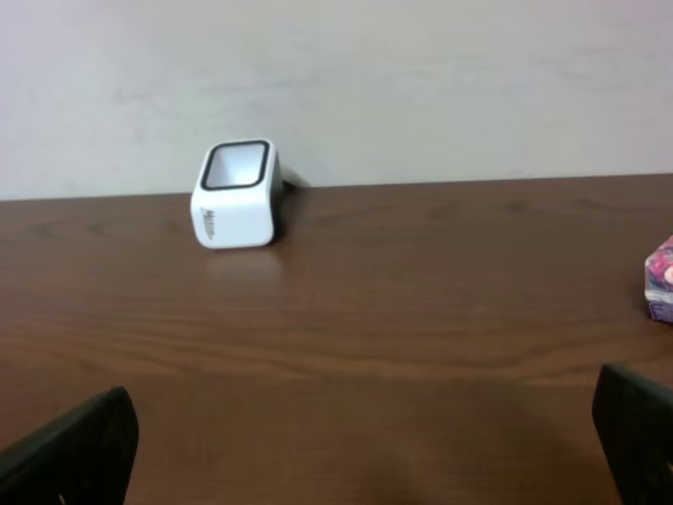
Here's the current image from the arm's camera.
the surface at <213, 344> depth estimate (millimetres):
378
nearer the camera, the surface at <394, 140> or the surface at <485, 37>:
surface at <485, 37>
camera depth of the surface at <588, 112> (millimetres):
526
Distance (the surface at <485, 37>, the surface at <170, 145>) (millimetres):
434
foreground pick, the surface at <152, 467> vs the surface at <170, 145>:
surface at <152, 467>
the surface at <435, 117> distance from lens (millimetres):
560
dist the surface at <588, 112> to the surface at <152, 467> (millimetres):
564
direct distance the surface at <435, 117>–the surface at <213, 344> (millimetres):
377
